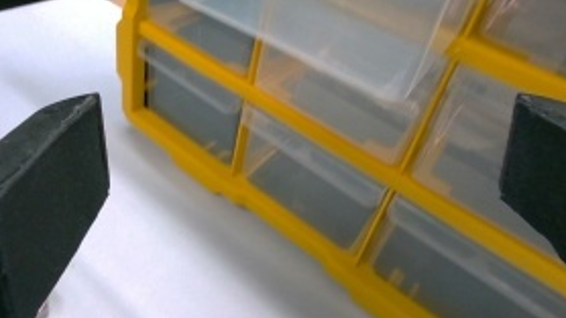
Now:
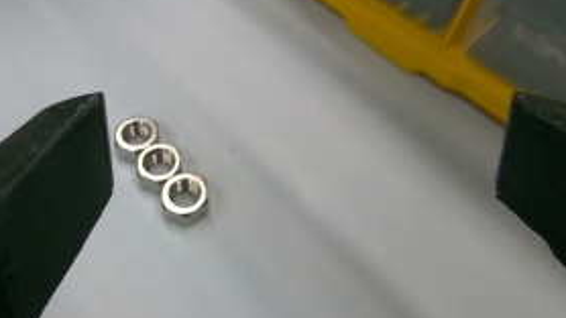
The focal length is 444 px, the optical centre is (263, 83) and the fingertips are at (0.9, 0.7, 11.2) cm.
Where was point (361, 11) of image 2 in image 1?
[178, 151]
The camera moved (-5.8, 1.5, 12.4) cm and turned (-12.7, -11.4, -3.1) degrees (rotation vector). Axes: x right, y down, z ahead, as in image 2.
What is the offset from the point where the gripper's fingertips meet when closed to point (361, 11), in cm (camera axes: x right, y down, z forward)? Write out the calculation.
In image 1: (178, 151)
Lens distortion: small
Without the rotation = (178, 151) rotated by (12.7, 11.4, 3.1) degrees = (267, 49)
Shift in x = 267 − 361 = -94 px
Pixels from centre = 267 − 263 = 4 px
Depth = (focal length × move right − pixels from centre × move ahead) / shift = (444 × (-5.8) − 4 × 12.4) / (-94) = (-2575.2 − 49.6) / (-94) = -2624.8 / (-94) = 27.9 cm
Right of the camera = (x − centre x) × depth / focal length = (361 − 263) × 27.9 / 444 = 6.2 cm
Down from the camera = (y − centre y) × depth / focal length = (11 − 83) × 27.9 / 444 = -4.5 cm
Offset = (right, down, depth) − fingertips = (6.2, -4.5, 27.9) − (0.9, 0.7, 11.2) = (5.3, -5.2, 16.7) cm
If I closed now, would that point be between the fingertips? no
